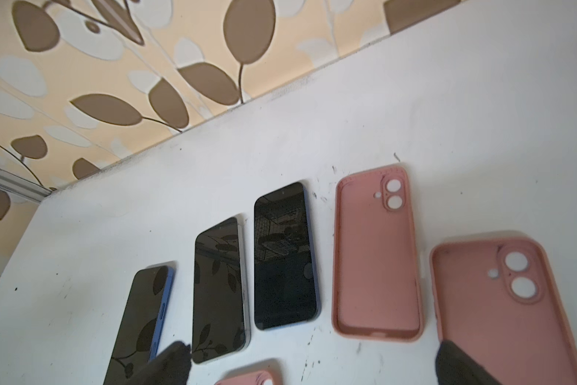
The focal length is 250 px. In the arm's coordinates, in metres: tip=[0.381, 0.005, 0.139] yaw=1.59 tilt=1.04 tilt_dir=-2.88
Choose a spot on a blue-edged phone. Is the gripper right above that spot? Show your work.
Blue-edged phone: pixel (286, 293)
Going straight down, the gripper lands at: (370, 362)
Gap right in the picture ~ -0.075 m
Gap up in the picture ~ 0.057 m
Picture right, in the arm's axes = (cos(yaw), sin(yaw)) = (cos(1.59), sin(1.59)) = (-0.019, 1.000)
Picture up, in the arm's axes = (-sin(yaw), cos(yaw)) = (-1.000, -0.019)
Move = gap right * picture right + gap up * picture up = -0.075 * (-0.019, 1.000) + 0.057 * (-1.000, -0.019) = (-0.056, -0.076) m
Goal = tip + move = (0.381, 0.005) + (-0.056, -0.076) = (0.325, -0.071) m
Distance to move = sqrt((-0.056)**2 + (-0.076)**2) = 0.094 m
Lined up (within 0.02 m)? 0.094 >= 0.02, so no
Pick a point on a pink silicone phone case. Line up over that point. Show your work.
Pink silicone phone case: pixel (512, 332)
Going straight down, the gripper lands at: (370, 362)
Gap right in the picture ~ 0.099 m
Gap up in the picture ~ 0.016 m
Picture right, in the arm's axes = (cos(yaw), sin(yaw)) = (cos(1.59), sin(1.59)) = (-0.019, 1.000)
Picture up, in the arm's axes = (-sin(yaw), cos(yaw)) = (-1.000, -0.019)
Move = gap right * picture right + gap up * picture up = 0.099 * (-0.019, 1.000) + 0.016 * (-1.000, -0.019) = (-0.018, 0.099) m
Goal = tip + move = (0.381, 0.005) + (-0.018, 0.099) = (0.363, 0.104) m
Distance to move = sqrt((-0.018)**2 + 0.099**2) = 0.101 m
Already lined up (within 0.02 m)? 0.101 >= 0.02, so no
